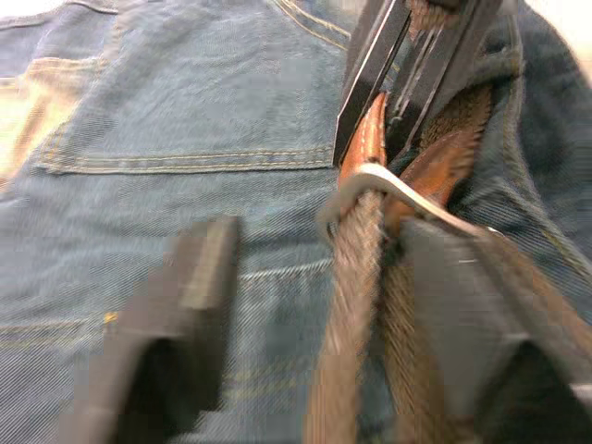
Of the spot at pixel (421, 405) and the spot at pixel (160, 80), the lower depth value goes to the spot at pixel (421, 405).
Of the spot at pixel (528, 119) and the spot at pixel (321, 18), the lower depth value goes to the spot at pixel (528, 119).
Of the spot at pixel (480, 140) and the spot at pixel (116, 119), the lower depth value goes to the spot at pixel (480, 140).
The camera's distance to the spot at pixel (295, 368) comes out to 126mm.
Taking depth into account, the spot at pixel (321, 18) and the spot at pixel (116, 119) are 139mm apart.
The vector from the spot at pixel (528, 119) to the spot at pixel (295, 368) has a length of 133mm.
